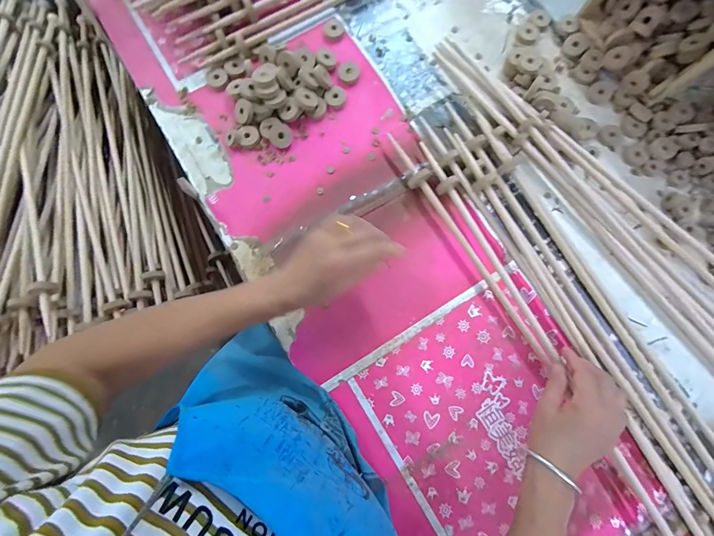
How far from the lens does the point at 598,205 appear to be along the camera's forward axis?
47.3 centimetres

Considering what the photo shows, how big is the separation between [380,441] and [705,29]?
77.0cm

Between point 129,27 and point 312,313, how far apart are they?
56.9 centimetres

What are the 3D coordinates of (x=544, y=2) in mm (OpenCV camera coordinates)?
(324, -459, 538)

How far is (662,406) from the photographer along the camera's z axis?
0.418 meters

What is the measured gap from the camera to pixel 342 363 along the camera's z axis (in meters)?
0.435

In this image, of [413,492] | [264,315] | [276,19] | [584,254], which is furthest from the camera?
[276,19]

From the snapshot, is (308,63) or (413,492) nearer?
(413,492)

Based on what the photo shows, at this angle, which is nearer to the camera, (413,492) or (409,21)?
(413,492)

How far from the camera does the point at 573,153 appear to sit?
481mm

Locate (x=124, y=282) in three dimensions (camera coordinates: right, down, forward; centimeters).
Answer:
(-40.7, 2.5, 54.5)

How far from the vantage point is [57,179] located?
1.849 feet

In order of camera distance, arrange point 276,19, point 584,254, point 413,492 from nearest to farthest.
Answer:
point 413,492, point 584,254, point 276,19

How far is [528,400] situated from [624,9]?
2.066ft

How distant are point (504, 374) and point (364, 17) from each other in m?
0.622

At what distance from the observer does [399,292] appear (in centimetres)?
45.9

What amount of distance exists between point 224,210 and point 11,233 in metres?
0.376

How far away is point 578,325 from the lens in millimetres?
435

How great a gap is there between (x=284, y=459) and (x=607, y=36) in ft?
2.450

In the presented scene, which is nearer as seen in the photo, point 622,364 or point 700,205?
point 622,364

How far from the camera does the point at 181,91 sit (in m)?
0.503

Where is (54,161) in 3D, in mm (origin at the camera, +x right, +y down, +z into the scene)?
(-554, -195, 570)

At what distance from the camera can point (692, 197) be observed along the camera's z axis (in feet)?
1.583
